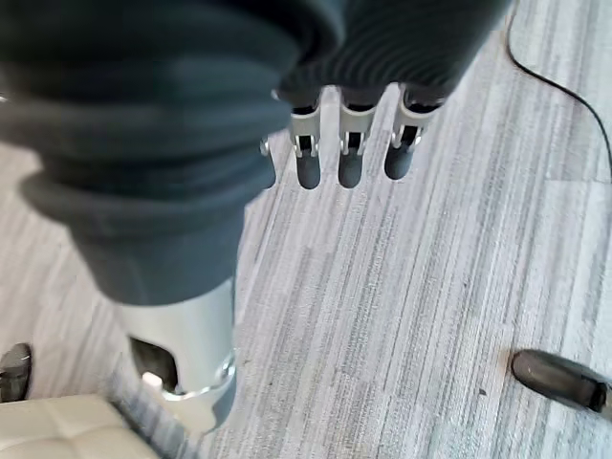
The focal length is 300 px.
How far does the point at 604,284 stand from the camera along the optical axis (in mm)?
506

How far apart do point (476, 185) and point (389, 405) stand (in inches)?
19.39

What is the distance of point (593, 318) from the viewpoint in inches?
19.85

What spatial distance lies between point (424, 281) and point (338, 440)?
38.5cm

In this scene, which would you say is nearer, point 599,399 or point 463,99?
point 599,399

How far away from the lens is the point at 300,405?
708 mm

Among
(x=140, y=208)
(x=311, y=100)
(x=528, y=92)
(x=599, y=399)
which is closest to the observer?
(x=140, y=208)

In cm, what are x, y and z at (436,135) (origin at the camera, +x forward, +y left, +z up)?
(70.7, -33.9, 25.6)

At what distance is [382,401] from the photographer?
0.626 meters

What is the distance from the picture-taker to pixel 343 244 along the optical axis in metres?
0.759

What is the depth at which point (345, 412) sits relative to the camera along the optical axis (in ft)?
2.147

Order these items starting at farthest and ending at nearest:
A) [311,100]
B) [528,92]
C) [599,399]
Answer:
1. [528,92]
2. [599,399]
3. [311,100]

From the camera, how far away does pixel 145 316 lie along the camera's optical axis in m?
0.069

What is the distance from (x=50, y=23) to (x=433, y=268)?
0.687 meters

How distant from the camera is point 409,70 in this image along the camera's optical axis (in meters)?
0.064

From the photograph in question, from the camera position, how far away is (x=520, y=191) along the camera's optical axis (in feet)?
1.954

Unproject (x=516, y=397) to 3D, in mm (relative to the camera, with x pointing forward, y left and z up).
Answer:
(528, -395, -268)

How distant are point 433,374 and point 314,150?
604 millimetres

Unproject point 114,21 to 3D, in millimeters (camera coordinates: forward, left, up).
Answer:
(44, 26, 33)

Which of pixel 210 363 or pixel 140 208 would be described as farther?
pixel 210 363

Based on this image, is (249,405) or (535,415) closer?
(535,415)

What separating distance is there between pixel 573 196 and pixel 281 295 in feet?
2.132

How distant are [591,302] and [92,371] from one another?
158.7 centimetres
